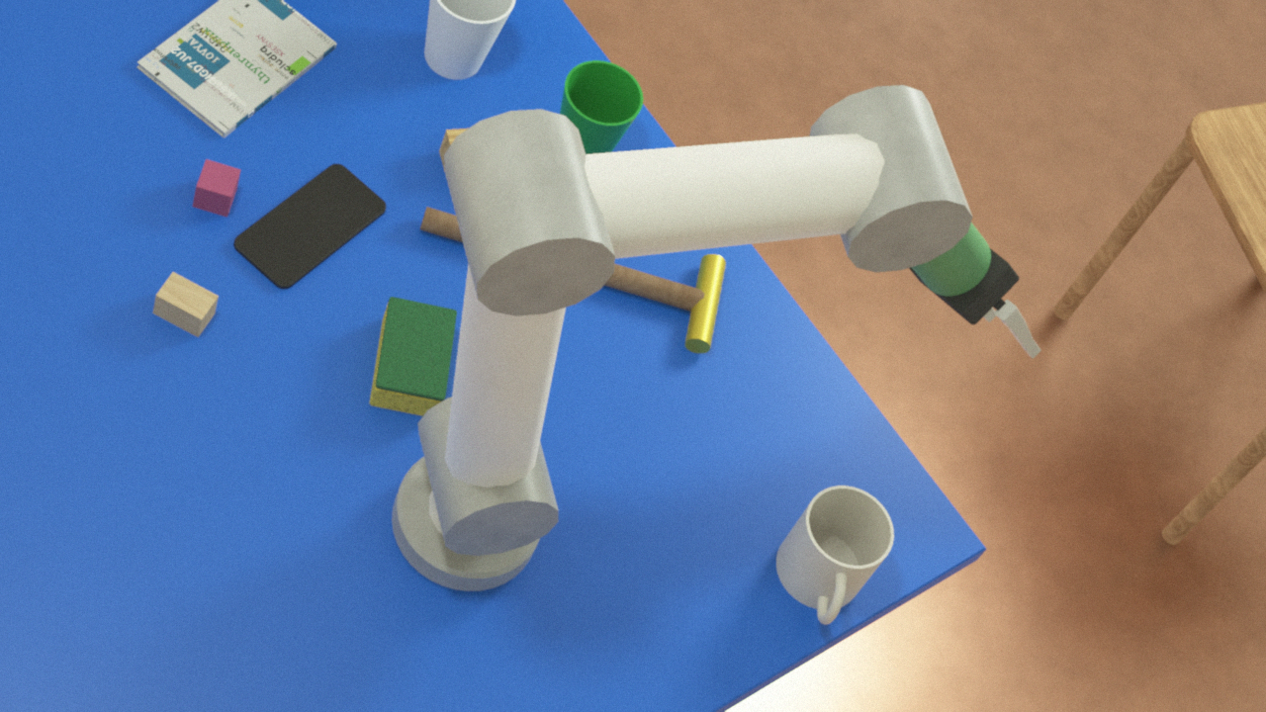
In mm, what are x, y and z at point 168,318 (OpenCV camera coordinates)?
(-449, -36, 2255)

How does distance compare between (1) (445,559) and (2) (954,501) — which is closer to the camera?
(1) (445,559)

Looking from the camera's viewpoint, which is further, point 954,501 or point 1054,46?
point 1054,46

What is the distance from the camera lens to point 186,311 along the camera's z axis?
2.233 meters

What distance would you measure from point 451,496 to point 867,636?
1.132 meters

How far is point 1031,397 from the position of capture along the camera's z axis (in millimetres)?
3366

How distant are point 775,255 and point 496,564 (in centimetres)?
129.3

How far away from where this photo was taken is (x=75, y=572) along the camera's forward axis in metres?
2.100

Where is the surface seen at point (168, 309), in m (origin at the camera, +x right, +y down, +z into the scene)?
(-0.447, -0.045, 2.242)

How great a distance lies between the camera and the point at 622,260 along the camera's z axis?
2440 mm

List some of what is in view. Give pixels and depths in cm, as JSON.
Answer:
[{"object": "book", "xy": [235, 59], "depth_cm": 243.2}, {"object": "sponge", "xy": [412, 356], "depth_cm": 226.4}]

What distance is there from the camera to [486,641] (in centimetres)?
217.1

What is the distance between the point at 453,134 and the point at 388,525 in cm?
44.6

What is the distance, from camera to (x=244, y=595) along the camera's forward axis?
6.992ft

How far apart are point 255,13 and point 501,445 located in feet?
2.299

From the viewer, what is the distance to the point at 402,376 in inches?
88.54

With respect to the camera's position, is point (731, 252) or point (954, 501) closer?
point (731, 252)

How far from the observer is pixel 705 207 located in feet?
5.929
